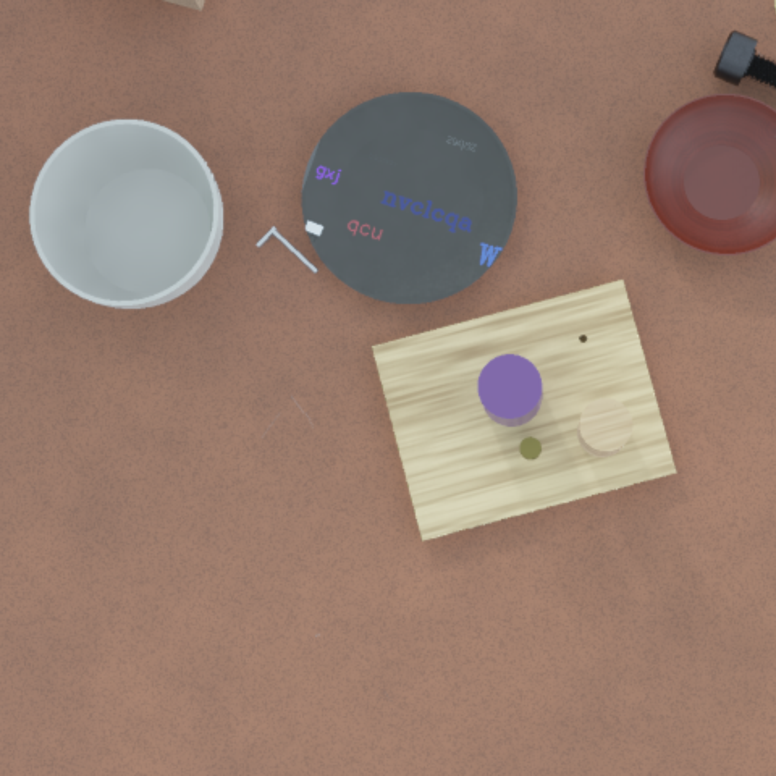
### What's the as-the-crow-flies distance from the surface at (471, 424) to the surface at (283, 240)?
16.6 centimetres

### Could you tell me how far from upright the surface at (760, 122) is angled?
47°

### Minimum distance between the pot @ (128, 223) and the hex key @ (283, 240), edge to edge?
2.4 centimetres

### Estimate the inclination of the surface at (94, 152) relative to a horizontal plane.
78°

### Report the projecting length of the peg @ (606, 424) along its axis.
6.0 centimetres

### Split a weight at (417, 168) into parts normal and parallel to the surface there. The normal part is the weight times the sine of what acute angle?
90°

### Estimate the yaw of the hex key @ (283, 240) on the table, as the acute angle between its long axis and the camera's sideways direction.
44°

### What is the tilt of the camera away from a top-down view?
8°

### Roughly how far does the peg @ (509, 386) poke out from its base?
6.3 centimetres

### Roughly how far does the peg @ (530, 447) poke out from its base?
1.5 centimetres

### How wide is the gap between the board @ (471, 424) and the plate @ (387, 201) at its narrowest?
1.7 centimetres

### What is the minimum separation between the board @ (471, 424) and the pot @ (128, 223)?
10.9 centimetres

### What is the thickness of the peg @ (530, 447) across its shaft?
1.3 centimetres

